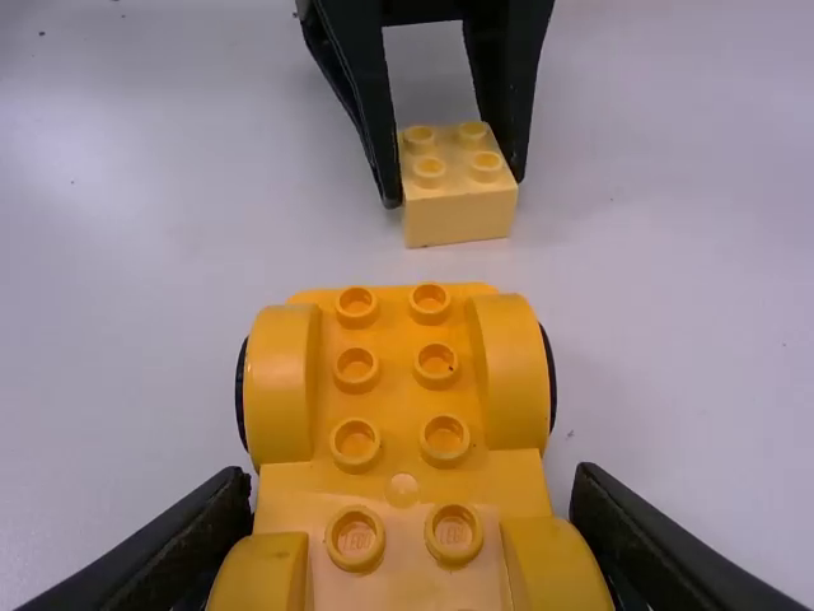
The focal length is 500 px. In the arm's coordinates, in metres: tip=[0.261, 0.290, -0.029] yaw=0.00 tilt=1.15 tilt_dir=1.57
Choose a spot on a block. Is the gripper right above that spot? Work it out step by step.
Block: at (459, 183)
Spot straight below the gripper: (412, 494)
Offset right in the image ≈ 0.014 m
Offset up in the image ≈ 0.083 m
Image right, in the arm's axes = (cos(yaw), sin(yaw)) = (cos(0.00), sin(0.00)) = (1.000, 0.000)
Image up, in the arm's axes = (-sin(yaw), cos(yaw)) = (0.000, 1.000)
Move = offset right * image right + offset up * image up = 0.014 * (1.000, 0.000) + 0.083 * (0.000, 1.000) = (0.014, 0.083) m
Target = tip + move = (0.261, 0.290) + (0.014, 0.083) = (0.275, 0.373) m
Length of the move = sqrt(0.014^2 + 0.083^2) = 0.084 m
Lined up (within 0.02 m)? 0.084 >= 0.02, so no
